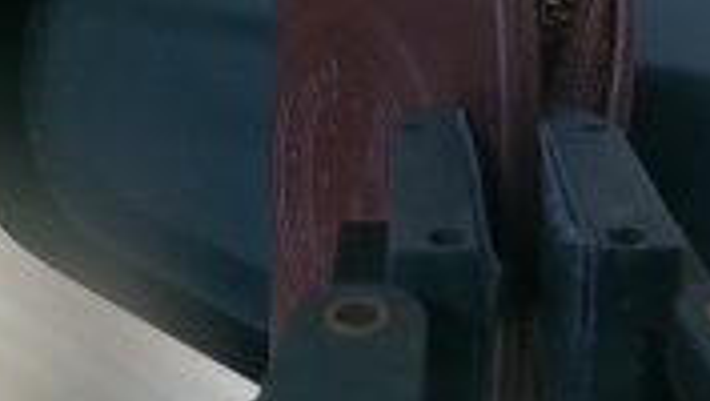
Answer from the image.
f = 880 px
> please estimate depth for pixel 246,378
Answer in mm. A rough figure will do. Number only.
264
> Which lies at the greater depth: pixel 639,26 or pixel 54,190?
pixel 54,190
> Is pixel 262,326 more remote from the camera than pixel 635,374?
yes
